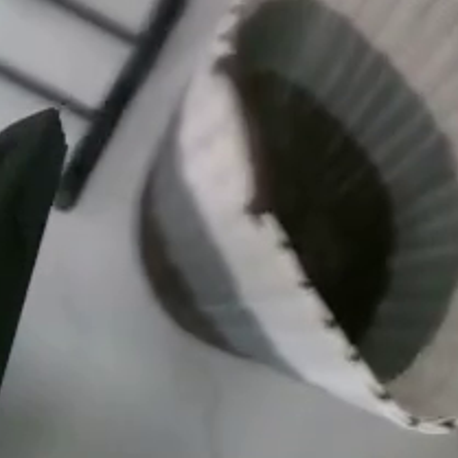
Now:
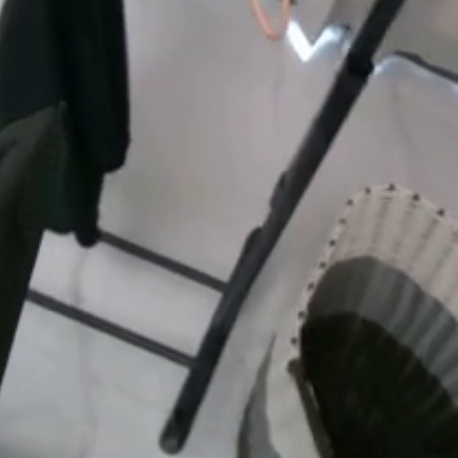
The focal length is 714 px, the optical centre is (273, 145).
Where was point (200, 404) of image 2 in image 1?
[100, 159]
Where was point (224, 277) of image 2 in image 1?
[135, 28]
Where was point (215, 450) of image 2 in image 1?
[114, 210]
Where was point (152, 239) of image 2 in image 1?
out of view
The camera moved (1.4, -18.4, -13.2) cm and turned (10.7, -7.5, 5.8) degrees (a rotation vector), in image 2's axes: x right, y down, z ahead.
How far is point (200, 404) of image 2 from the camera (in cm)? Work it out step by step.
Match in image 1: (100, 159)
Lens distortion: small
Without the rotation = (100, 159) rotated by (-10.7, 7.5, -5.8) degrees = (203, 305)
Disparity in y = 305 − 404 = -99 px
Pixels from centre = 305 − 145 = 160 px
Depth = (focal length × move down − pixels from centre × move ahead) ÷ disparity = (714 × (-18.4) − 160 × (-13.2)) ÷ (-99) = (-13137.6 − (-2112)) ÷ (-99) = -11025.6 ÷ (-99) = 111.4 cm
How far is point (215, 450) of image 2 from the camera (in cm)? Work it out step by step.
Match in image 1: (114, 210)
Lens distortion: small
Without the rotation = (114, 210) rotated by (-10.7, 7.5, -5.8) degrees = (220, 357)
Disparity in y = 357 − 450 = -93 px
Pixels from centre = 357 − 145 = 212 px
Depth = (focal length × move down − pixels from centre × move ahead) ÷ disparity = (714 × (-18.4) − 212 × (-13.2)) ÷ (-93) = (-13137.6 − (-2798.4)) ÷ (-93) = -10339.2 ÷ (-93) = 111.2 cm
